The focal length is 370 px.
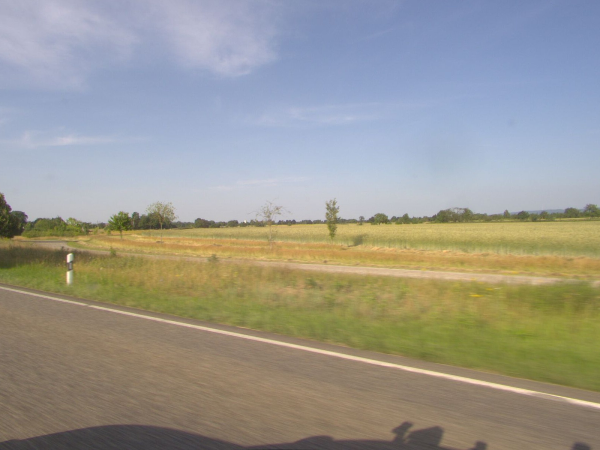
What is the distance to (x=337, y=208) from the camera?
121 ft

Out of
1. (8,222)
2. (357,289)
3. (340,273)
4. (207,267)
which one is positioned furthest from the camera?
(8,222)

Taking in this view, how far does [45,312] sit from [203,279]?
544cm

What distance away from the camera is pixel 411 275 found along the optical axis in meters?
14.9

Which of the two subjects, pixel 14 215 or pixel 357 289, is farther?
pixel 14 215

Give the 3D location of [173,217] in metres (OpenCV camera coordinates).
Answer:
(-12.83, -0.75, 36.57)

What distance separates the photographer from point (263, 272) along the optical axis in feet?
42.6

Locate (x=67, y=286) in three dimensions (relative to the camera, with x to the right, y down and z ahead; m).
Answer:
(-6.44, 1.63, 9.80)

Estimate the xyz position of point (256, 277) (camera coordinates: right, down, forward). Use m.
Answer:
(-1.53, 1.75, 12.70)

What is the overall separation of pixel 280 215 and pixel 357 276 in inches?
547

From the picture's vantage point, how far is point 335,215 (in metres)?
36.2

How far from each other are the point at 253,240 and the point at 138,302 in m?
43.4

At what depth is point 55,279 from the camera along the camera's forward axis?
35.1ft

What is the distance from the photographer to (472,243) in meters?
30.5

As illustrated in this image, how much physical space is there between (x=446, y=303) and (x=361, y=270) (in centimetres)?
787

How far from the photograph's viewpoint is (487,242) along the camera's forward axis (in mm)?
29784

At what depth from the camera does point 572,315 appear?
665 centimetres

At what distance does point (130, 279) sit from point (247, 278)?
3829 millimetres

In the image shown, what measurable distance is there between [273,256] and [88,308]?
18434mm

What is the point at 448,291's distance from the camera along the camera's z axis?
10.5 metres

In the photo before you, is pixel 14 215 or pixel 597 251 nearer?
pixel 597 251

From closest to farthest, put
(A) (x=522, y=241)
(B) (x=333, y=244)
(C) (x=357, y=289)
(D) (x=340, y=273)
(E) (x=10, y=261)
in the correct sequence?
(C) (x=357, y=289) → (D) (x=340, y=273) → (E) (x=10, y=261) → (A) (x=522, y=241) → (B) (x=333, y=244)

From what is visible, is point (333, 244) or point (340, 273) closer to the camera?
point (340, 273)
